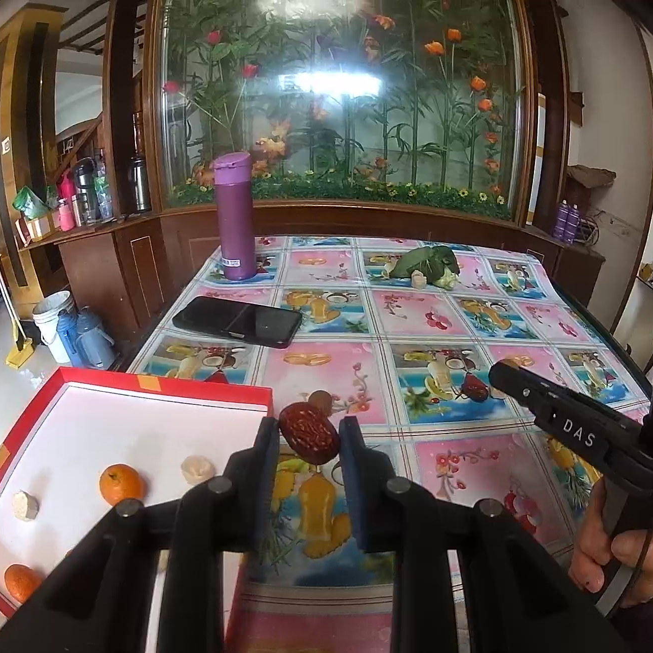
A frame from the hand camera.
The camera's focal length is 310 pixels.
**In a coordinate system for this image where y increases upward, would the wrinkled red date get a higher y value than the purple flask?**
no

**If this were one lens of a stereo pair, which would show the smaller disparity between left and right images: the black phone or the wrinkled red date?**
the black phone

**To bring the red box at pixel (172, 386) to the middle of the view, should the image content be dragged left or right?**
right

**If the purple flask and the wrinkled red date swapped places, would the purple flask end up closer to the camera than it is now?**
yes

